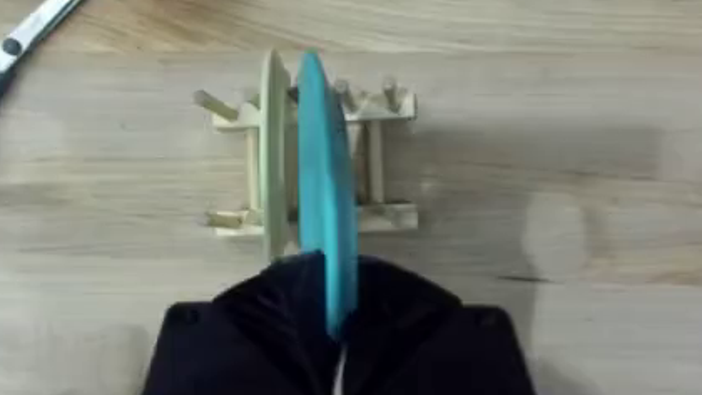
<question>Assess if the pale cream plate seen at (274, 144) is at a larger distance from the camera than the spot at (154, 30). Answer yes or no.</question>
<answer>No.</answer>
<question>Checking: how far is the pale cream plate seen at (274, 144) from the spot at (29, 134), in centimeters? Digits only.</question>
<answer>23.3</answer>
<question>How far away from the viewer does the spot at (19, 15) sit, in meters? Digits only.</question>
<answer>0.419</answer>
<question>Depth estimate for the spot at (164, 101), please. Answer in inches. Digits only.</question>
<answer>15.9</answer>
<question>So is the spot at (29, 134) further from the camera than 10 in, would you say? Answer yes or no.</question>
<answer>Yes.</answer>
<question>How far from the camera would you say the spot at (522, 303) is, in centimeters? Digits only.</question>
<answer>37.1</answer>
